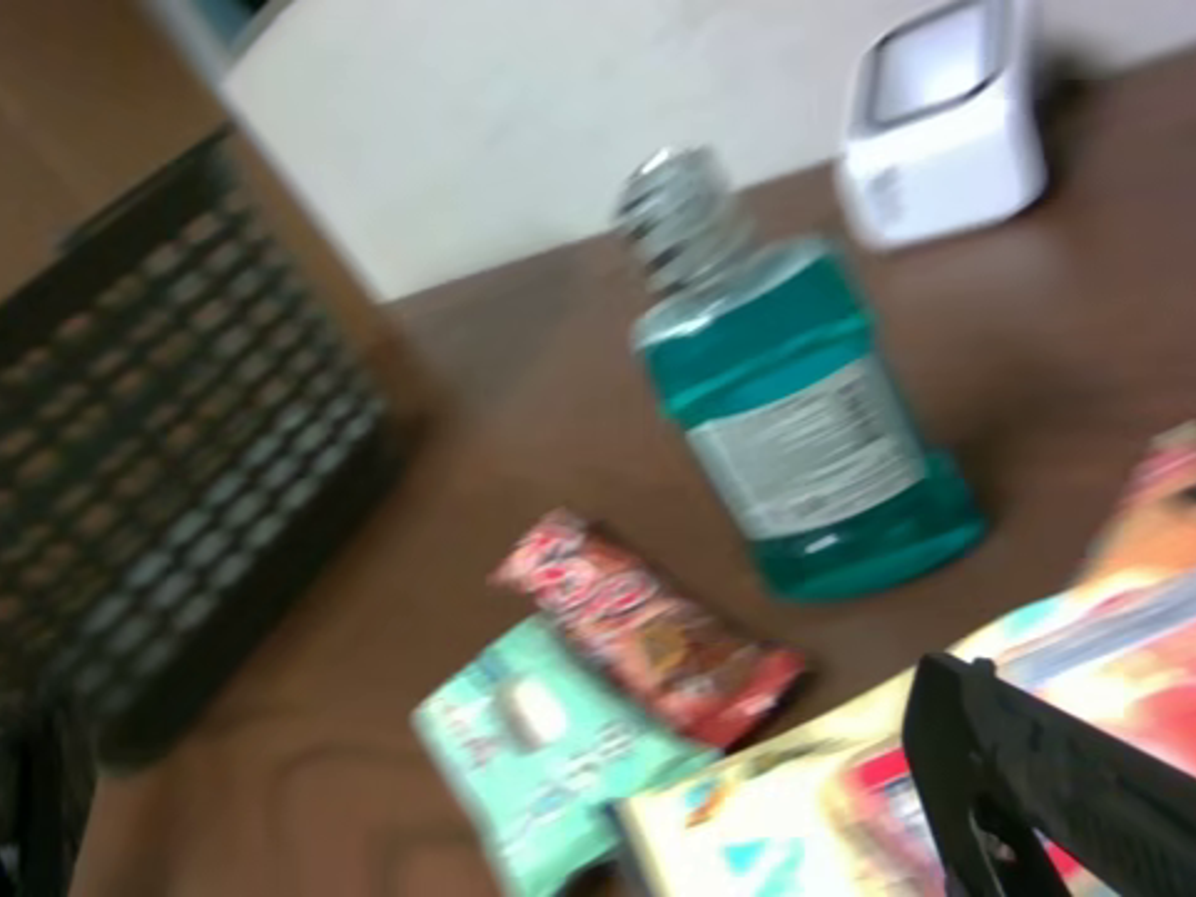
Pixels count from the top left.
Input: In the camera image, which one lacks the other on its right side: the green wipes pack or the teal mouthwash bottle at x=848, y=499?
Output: the teal mouthwash bottle
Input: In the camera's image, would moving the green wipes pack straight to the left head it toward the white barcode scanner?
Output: no
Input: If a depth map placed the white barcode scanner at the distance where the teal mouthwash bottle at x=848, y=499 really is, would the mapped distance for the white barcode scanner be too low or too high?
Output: too low
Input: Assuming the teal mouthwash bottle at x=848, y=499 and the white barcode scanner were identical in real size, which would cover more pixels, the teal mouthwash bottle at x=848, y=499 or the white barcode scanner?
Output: the teal mouthwash bottle
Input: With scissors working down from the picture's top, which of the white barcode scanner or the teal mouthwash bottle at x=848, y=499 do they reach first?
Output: the white barcode scanner
